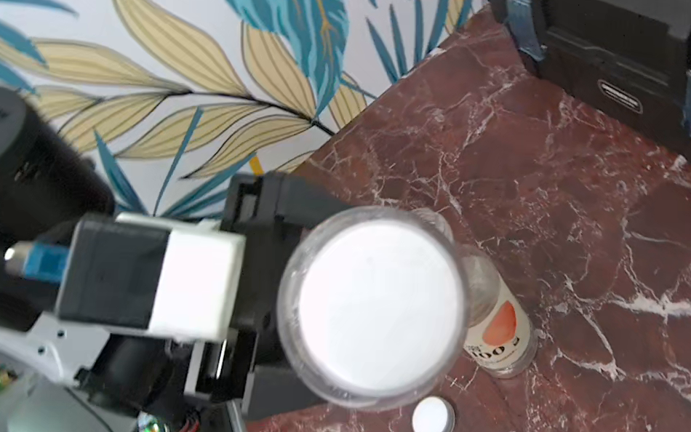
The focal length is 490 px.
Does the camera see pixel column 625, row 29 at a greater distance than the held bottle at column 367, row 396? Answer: yes
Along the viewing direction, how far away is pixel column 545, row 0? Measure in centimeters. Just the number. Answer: 48.5
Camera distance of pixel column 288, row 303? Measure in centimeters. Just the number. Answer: 11.7
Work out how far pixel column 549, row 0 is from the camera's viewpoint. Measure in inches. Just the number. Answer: 19.0
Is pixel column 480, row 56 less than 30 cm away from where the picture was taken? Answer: no
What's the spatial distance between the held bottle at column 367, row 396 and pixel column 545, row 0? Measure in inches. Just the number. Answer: 19.4
